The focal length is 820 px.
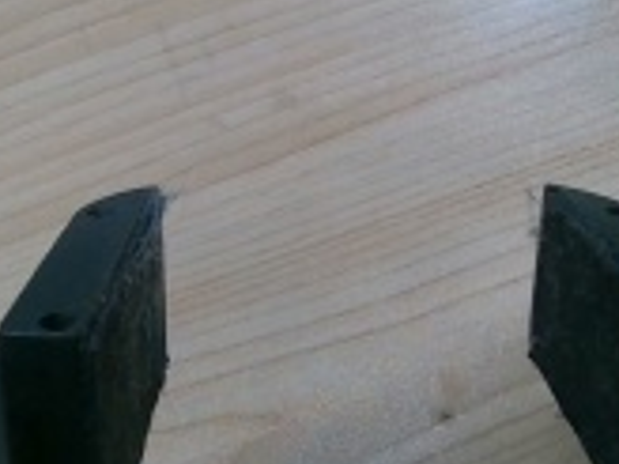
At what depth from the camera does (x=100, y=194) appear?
175 millimetres

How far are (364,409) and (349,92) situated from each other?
0.077 metres

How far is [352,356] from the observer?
147mm

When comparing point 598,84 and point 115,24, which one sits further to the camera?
point 115,24

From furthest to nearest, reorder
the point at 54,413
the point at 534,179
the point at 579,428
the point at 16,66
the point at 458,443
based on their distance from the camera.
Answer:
the point at 16,66, the point at 534,179, the point at 458,443, the point at 579,428, the point at 54,413

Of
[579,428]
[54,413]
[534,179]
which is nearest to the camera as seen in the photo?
[54,413]

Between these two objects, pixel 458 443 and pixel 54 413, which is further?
pixel 458 443

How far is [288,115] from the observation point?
7.25 inches

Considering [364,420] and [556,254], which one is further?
[364,420]

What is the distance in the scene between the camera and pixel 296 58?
0.641ft

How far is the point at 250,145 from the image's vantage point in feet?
0.591

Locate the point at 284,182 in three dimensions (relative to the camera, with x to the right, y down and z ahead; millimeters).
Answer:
(-5, -10, 172)

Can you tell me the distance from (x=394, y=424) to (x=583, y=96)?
8.7 centimetres

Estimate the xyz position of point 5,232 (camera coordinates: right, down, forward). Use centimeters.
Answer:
(-6.4, 0.0, 17.1)

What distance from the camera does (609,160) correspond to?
0.169m

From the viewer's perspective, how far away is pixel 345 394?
0.470 feet

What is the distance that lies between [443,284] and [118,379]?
8.5cm

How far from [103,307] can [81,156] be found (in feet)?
0.369

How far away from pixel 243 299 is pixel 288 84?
5.9 cm

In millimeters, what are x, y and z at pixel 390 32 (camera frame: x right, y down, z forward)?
(19, -48, 198)

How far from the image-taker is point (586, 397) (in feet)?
0.313

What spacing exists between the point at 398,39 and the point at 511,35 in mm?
26

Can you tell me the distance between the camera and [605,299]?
8.9 centimetres
